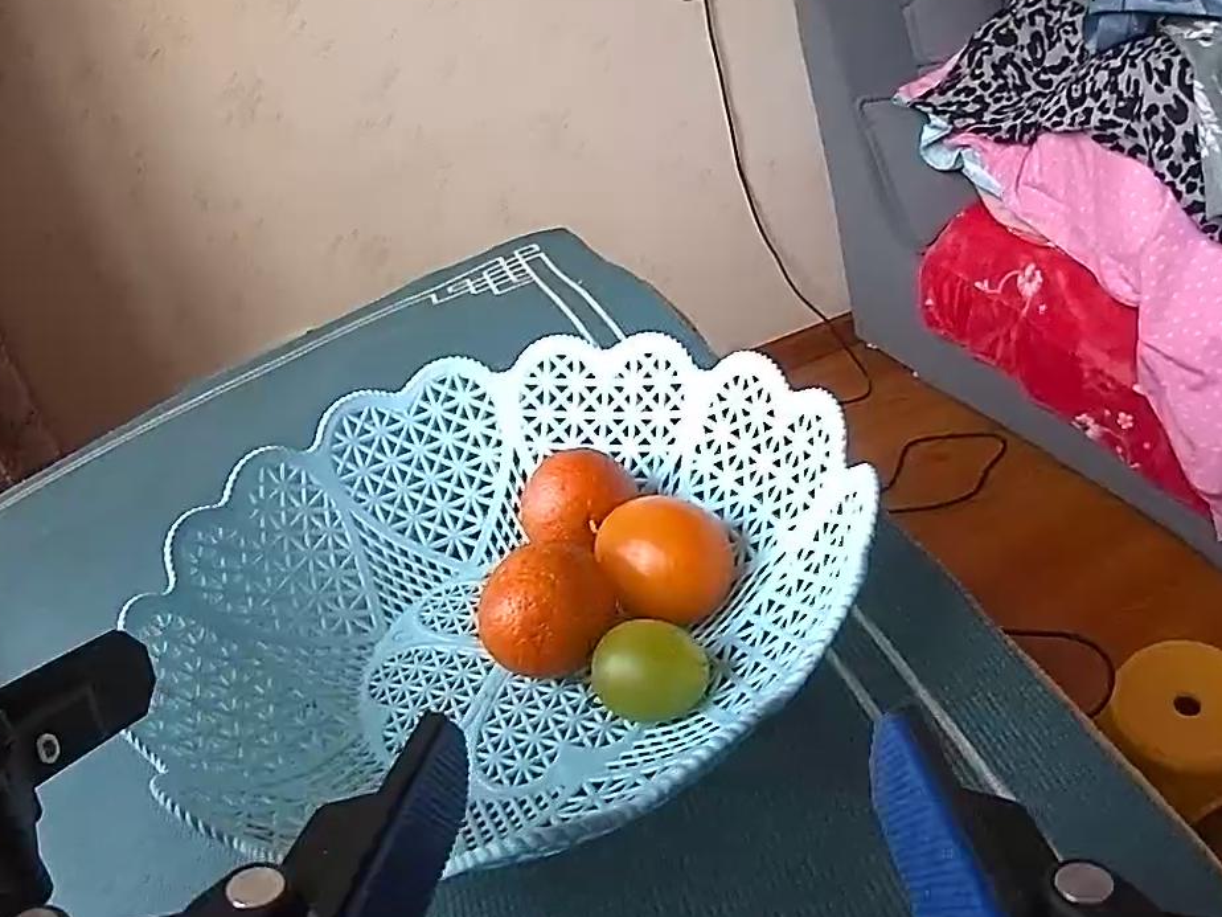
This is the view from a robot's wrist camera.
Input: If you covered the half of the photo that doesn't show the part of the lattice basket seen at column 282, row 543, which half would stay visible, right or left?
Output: Left
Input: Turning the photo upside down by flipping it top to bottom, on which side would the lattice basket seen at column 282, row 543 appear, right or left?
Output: Left
